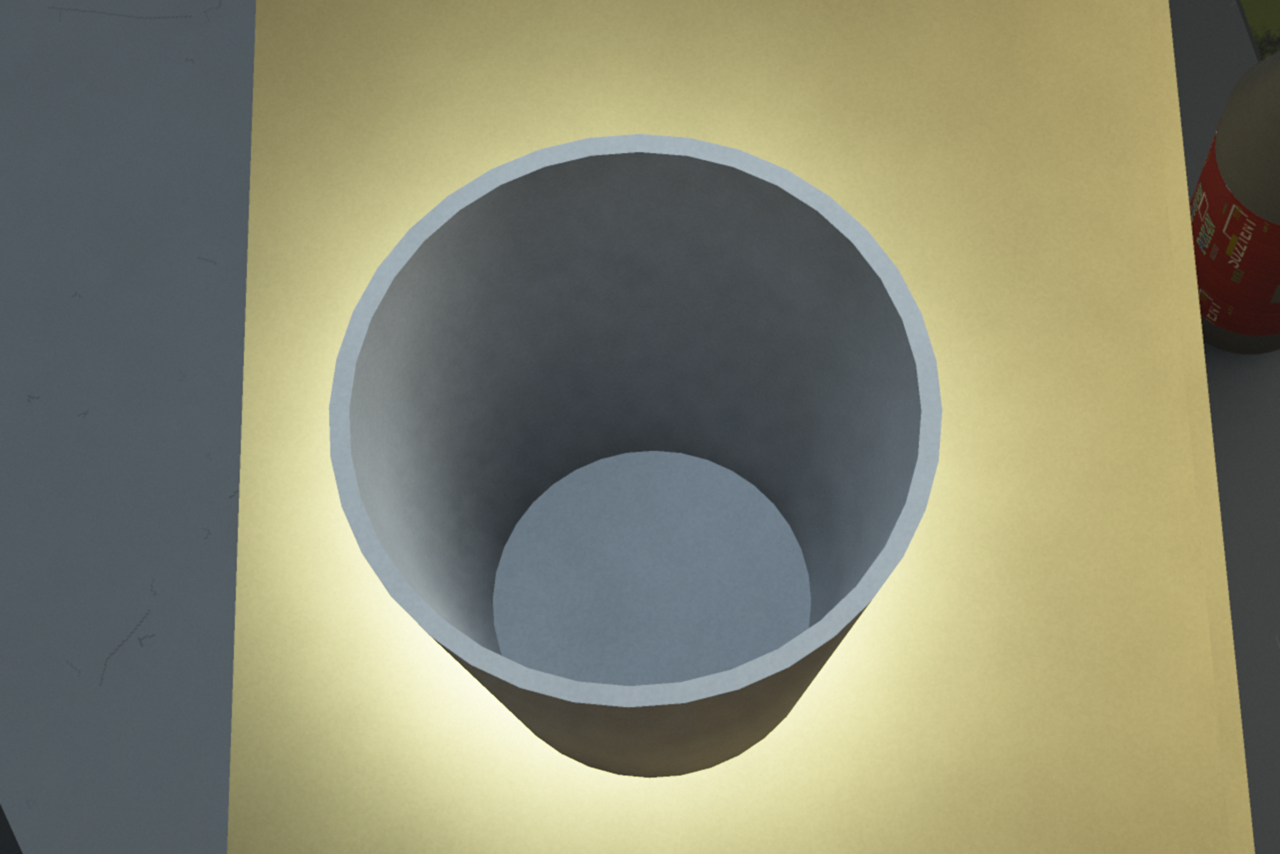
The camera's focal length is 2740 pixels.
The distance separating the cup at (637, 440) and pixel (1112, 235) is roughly 9.8 cm.
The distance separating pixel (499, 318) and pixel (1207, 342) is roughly 44.7 cm.
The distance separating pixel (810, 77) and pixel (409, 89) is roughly 7.7 cm.
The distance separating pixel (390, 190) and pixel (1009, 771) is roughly 15.8 cm.
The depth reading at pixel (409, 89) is 52.3 cm.
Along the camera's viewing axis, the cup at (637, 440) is 48.7 cm out.
